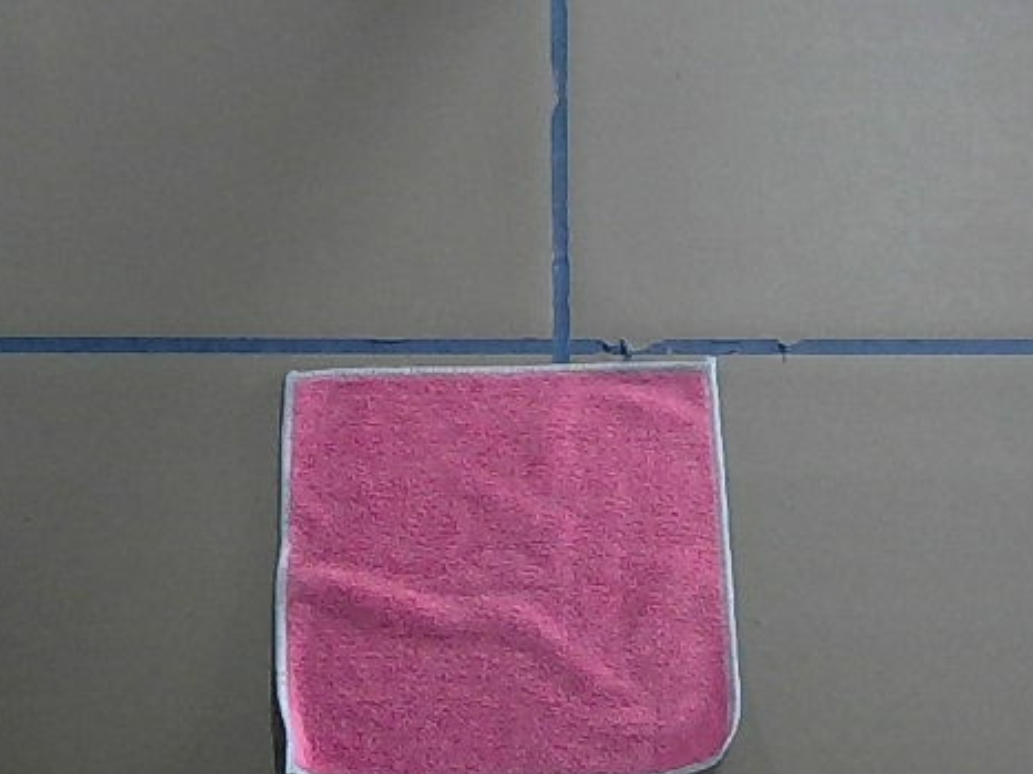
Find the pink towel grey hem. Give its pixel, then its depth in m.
(491, 575), 0.846 m
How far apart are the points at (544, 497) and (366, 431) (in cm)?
10.8
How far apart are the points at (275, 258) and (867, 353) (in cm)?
35.4
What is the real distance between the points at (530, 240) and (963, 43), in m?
0.305
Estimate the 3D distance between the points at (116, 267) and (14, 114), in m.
0.126
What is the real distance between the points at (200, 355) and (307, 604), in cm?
16.7
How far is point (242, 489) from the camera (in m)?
0.865
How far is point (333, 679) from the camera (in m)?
0.822
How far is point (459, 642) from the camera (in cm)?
82.9
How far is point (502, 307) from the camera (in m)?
0.903
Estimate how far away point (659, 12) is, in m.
0.983
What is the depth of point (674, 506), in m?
0.860
